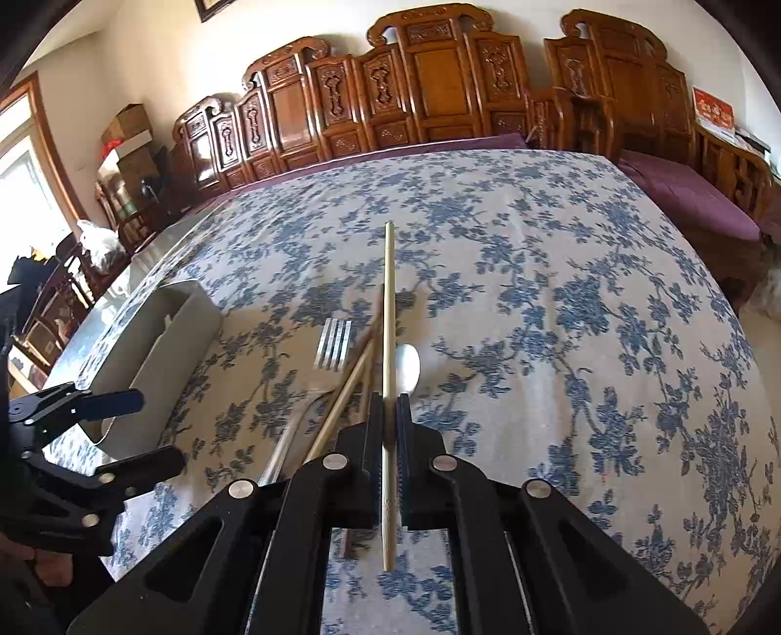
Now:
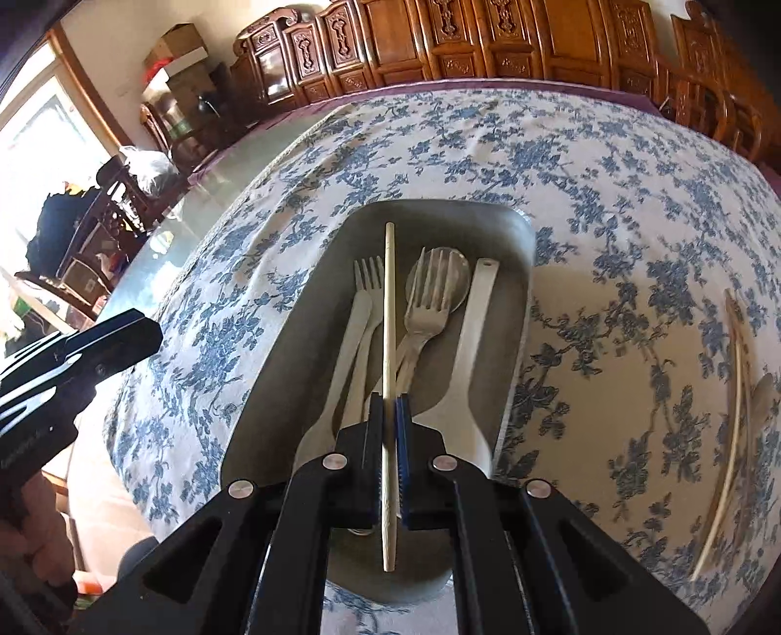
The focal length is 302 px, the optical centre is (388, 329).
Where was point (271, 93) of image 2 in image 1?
[201, 179]
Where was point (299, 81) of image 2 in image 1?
[222, 168]
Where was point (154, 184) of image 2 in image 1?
[105, 261]
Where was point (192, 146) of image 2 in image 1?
[136, 227]
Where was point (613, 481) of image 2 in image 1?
[218, 428]
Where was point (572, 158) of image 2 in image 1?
[319, 222]
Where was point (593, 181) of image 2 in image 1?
[318, 238]
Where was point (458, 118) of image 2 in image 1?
[273, 208]
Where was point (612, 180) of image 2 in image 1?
[337, 231]
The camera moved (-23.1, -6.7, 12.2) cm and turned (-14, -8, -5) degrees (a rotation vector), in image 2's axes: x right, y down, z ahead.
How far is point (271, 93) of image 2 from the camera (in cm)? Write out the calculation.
Same point in image 1: (201, 179)
Lens distortion: too large to triangulate
Depth ≈ 118.3 cm
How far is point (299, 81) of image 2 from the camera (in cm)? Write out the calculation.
Same point in image 1: (222, 168)
Lens distortion: too large to triangulate
Depth ≈ 108.0 cm
